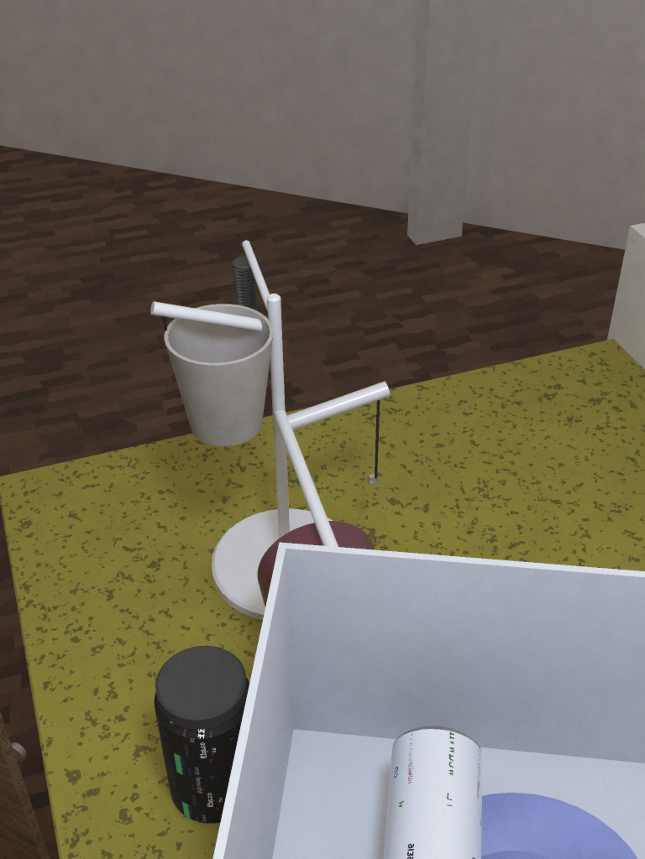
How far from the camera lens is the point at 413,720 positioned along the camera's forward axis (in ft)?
2.764

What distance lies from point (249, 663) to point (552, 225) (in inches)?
105.38

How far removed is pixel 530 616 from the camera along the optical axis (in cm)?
74.7

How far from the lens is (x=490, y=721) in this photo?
83.2 centimetres

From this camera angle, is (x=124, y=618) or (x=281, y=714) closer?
(x=281, y=714)

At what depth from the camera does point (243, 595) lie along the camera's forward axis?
97.1 cm

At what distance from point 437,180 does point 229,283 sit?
2.353 ft

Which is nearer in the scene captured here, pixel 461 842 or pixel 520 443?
pixel 461 842

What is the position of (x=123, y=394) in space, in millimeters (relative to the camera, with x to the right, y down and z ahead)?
(-524, -92, 2724)

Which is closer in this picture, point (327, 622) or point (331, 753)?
point (327, 622)

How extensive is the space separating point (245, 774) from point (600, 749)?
13.94 inches

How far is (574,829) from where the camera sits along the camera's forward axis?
746 millimetres

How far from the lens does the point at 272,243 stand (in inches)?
131.44

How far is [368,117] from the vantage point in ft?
10.933

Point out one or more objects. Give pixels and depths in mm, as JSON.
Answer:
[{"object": "cup", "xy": [222, 387], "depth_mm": 793}]

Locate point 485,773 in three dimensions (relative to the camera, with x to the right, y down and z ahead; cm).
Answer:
(13.2, 27.8, 83.6)

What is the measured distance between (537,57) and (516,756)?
8.558 feet

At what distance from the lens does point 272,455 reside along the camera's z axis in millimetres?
1147
